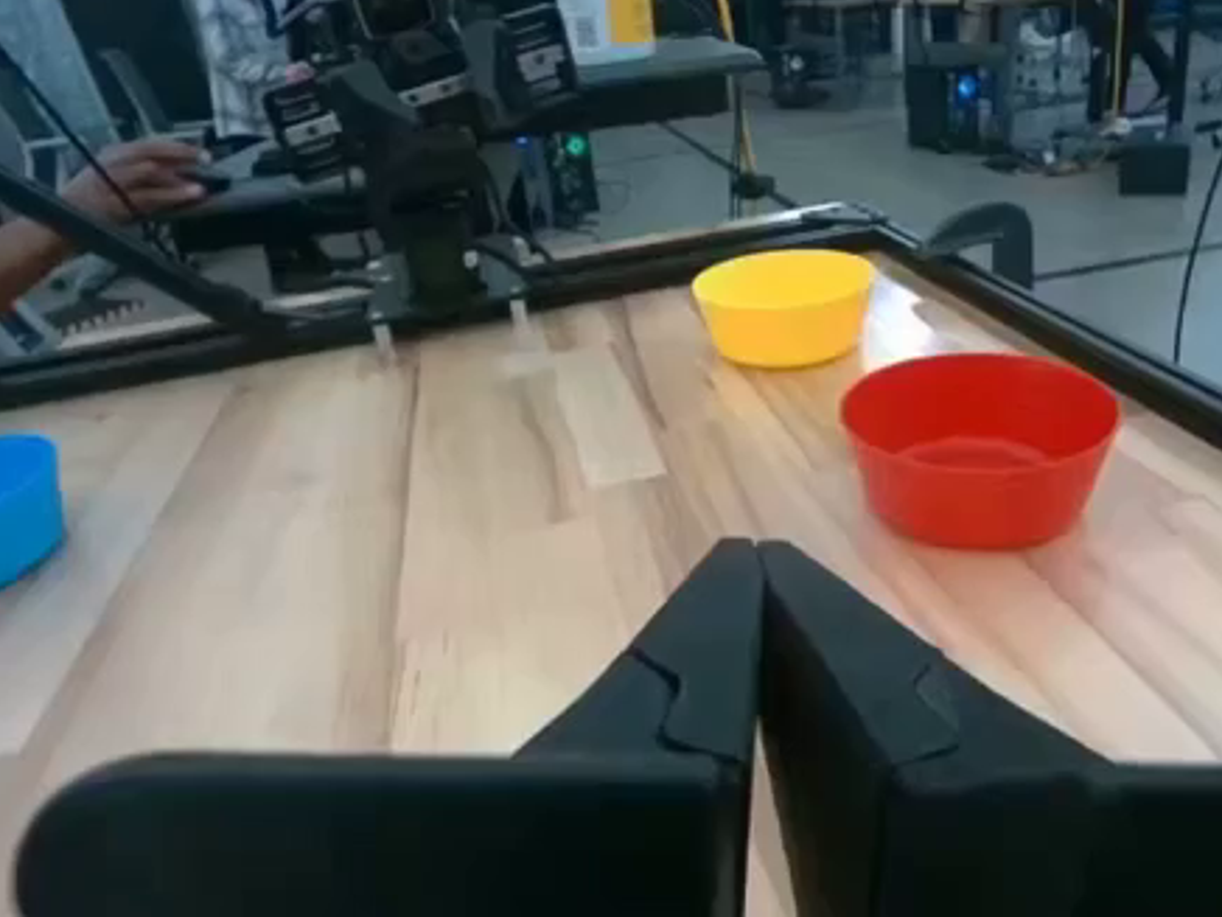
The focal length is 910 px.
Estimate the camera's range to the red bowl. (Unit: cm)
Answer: around 44.7 cm
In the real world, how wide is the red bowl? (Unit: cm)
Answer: around 10.0 cm
